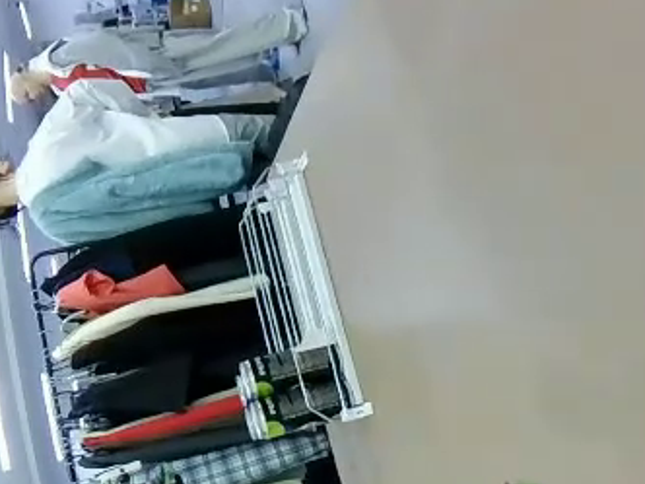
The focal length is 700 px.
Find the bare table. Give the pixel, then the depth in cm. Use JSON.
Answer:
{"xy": [644, 181], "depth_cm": 38.1}

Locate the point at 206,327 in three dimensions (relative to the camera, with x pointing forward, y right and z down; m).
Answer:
(2.095, -0.350, 0.257)

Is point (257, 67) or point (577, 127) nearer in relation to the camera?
point (577, 127)

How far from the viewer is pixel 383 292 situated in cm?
89.9

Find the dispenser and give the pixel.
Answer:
[296, 269]

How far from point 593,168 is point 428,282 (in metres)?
0.337

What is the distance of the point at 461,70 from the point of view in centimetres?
58.4

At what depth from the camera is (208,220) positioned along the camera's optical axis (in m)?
2.185

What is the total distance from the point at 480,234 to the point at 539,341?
0.117m

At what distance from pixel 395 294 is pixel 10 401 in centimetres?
457.7

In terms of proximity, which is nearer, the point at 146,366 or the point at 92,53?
the point at 146,366

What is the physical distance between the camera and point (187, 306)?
2022 mm

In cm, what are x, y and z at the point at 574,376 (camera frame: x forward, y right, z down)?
(48.7, 18.5, 9.7)

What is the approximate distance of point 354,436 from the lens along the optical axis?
1187 mm

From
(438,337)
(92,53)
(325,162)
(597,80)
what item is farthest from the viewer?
(92,53)

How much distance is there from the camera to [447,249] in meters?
0.680

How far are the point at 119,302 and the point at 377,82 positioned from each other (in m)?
1.484

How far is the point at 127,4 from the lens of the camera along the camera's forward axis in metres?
5.203

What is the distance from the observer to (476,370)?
659mm
